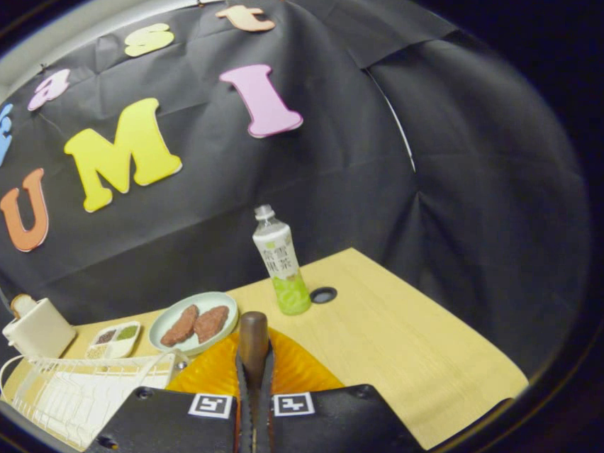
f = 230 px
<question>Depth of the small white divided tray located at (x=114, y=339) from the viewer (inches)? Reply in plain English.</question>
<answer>The small white divided tray located at (x=114, y=339) has a depth from the camera of 12.8 inches.</answer>
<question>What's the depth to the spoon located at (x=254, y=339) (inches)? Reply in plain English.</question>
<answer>The depth of the spoon located at (x=254, y=339) is 4.0 inches.</answer>
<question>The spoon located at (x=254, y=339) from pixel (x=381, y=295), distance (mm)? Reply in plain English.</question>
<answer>As the crow flies, the spoon located at (x=254, y=339) to pixel (x=381, y=295) is 317 millimeters.</answer>
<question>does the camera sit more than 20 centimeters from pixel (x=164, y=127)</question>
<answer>yes</answer>
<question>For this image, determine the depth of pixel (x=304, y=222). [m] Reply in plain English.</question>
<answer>Looking through the camera, pixel (x=304, y=222) is about 0.675 meters away.</answer>
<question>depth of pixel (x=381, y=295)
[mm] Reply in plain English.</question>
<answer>Pixel (x=381, y=295) has a depth from the camera of 363 millimeters.</answer>
